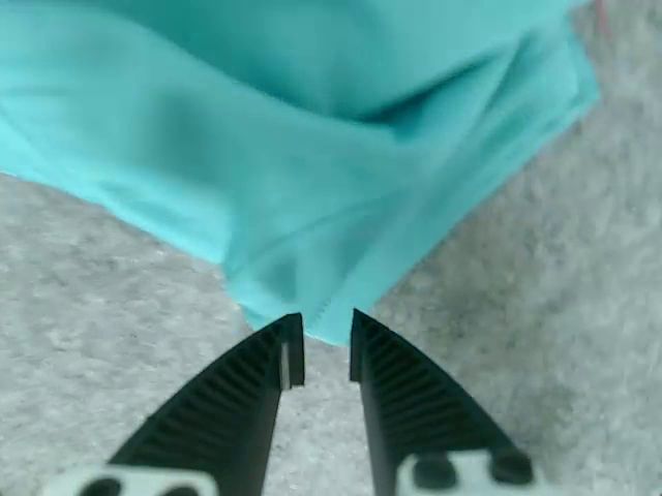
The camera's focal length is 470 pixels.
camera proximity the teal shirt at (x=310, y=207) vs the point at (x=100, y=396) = the teal shirt at (x=310, y=207)
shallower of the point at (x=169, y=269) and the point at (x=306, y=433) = the point at (x=169, y=269)
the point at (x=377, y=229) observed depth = 149 mm
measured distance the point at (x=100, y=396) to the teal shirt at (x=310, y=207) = 113 mm
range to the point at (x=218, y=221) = 142 mm
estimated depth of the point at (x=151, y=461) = 79 mm
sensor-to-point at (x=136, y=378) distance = 177 mm
